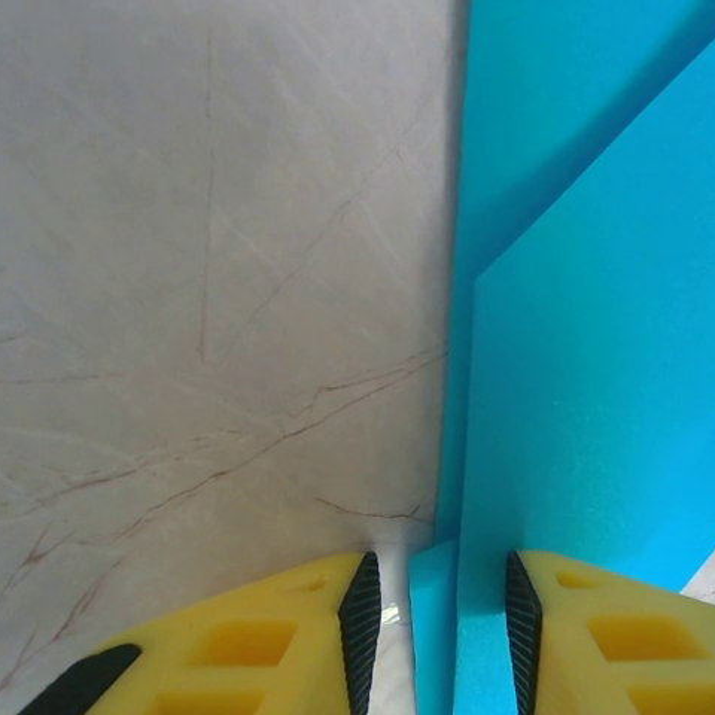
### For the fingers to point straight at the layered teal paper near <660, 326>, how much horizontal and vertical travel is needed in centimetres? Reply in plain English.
3.8 centimetres right and 3.3 centimetres up in the end effector's frame.

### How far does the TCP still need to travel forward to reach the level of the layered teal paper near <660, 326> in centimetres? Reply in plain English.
2.4 centimetres or so.

